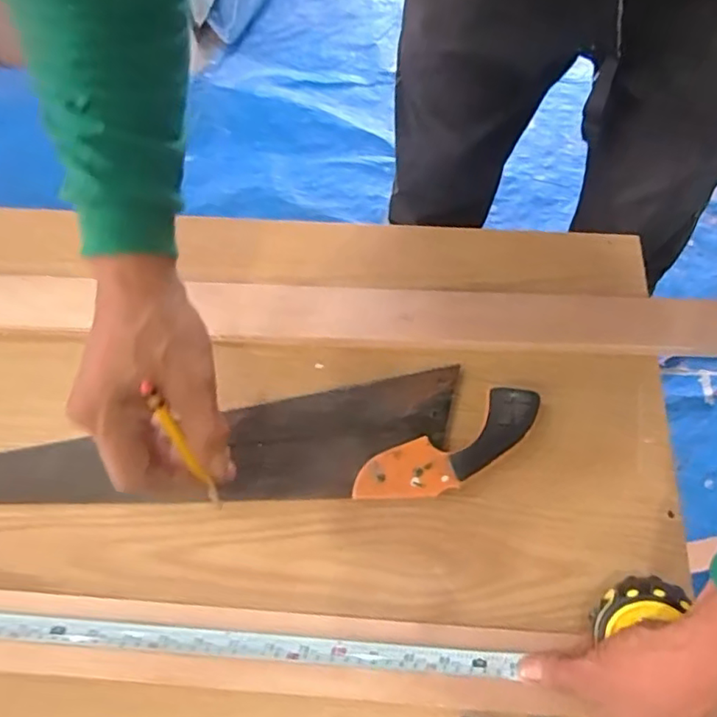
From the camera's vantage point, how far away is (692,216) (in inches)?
27.04

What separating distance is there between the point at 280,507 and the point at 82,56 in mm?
335

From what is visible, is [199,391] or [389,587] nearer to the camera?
[199,391]

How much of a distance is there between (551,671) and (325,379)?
30.0 centimetres

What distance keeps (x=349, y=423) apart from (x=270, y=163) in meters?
1.201

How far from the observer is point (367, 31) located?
5.554 feet

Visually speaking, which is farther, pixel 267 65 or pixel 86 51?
pixel 267 65

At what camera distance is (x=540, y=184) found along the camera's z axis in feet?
4.587

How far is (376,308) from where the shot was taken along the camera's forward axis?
1.815 feet

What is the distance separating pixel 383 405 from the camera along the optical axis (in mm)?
511

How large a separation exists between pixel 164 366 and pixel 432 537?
247 millimetres

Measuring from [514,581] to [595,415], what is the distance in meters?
0.166

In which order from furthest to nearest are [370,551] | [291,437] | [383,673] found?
[291,437] > [370,551] > [383,673]

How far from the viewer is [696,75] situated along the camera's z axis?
49.3cm

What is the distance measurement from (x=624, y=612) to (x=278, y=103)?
164.6cm

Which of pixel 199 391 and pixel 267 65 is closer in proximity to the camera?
pixel 199 391

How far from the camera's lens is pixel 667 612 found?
1.126 ft

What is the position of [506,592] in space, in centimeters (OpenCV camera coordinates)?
(12.0, 18.6, 44.5)

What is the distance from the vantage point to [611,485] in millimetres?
476

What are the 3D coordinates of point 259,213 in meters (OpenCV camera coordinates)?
(-0.234, -0.357, 1.482)

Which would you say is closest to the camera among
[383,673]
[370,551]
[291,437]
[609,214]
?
[383,673]

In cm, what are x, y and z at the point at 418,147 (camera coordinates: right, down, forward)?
(8.8, -29.2, 80.4)

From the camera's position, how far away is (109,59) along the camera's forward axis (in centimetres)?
36.1
